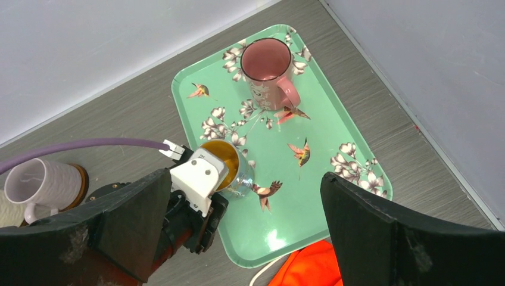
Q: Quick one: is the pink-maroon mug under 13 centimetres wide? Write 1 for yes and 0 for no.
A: 1
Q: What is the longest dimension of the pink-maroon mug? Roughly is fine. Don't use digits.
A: Thirteen centimetres
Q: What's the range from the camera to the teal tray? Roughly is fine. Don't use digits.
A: Forty-six centimetres
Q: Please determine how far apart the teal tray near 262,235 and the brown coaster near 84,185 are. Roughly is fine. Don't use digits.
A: Forty-one centimetres
